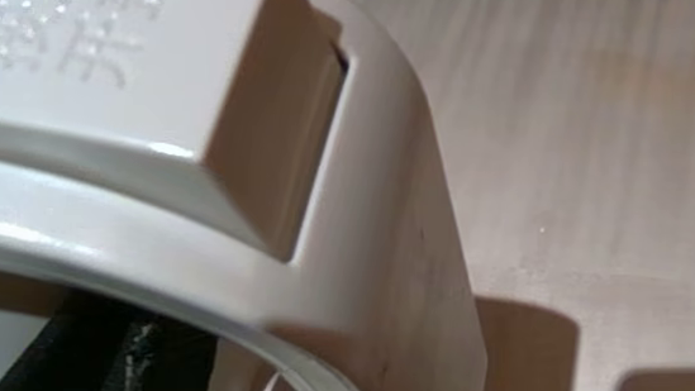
So how far away from us is the spot at pixel (576, 239) in this picture? Report lengths in m.
Approximately 0.235 metres

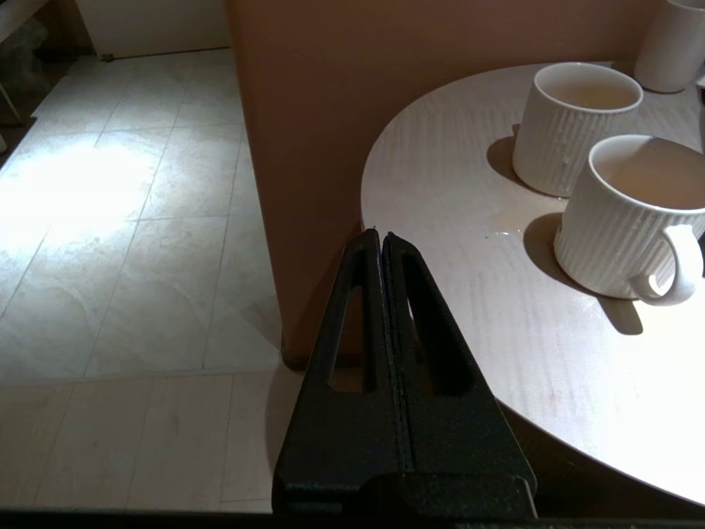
So how far away from us is the spot at pixel (11, 470) in this picture? Report lengths in m.
Approximately 1.111 metres

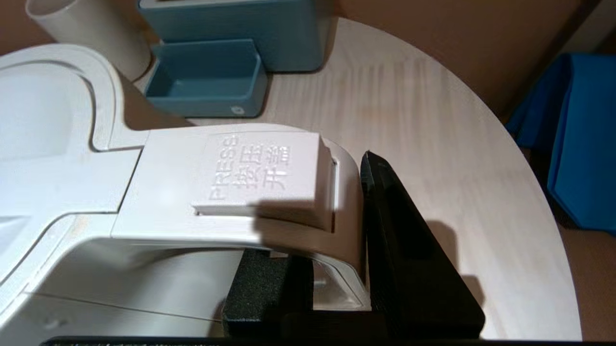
So how far away from us is the spot at pixel (596, 205) in this picture? Report lengths in m.
Approximately 0.432 metres

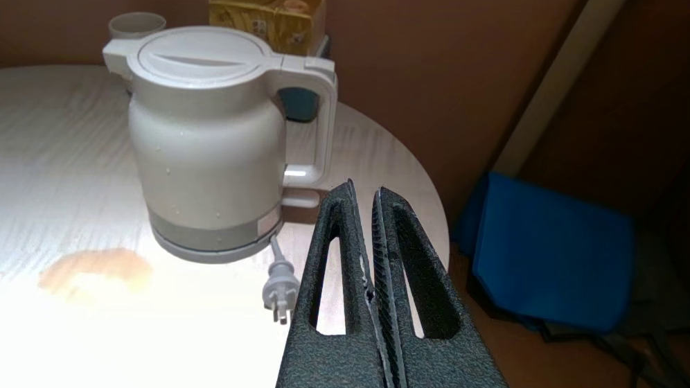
So how far away from us is the pale orange-brown puddle located at (95, 270) in this picture? Report lengths in m.
Approximately 0.419 metres

